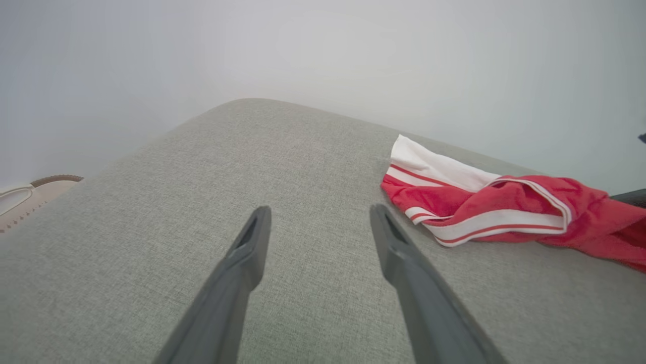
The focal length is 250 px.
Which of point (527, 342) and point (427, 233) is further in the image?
point (427, 233)

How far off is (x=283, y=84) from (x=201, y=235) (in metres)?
0.47

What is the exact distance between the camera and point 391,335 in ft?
0.59

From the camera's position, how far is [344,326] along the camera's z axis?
18.2cm

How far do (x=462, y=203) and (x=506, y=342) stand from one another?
11.5 centimetres

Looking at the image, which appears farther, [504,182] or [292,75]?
[292,75]

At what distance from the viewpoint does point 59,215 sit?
0.781 ft

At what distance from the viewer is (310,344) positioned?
6.82 inches

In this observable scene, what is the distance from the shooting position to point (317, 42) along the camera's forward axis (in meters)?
0.55

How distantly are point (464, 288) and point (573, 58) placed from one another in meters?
0.54

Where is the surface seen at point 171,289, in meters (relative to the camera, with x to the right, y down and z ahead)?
(-0.114, 0.088, 0.188)

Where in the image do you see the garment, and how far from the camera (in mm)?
[485,207], 228 mm

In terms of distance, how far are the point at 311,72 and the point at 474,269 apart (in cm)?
51.7

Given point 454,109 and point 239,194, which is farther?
point 454,109

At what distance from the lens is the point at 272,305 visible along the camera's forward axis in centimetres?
18.8

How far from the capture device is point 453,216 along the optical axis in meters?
0.23

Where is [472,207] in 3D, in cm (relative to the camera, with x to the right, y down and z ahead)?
(13.8, 2.9, 22.8)

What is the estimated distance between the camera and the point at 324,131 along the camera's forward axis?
40.4 centimetres
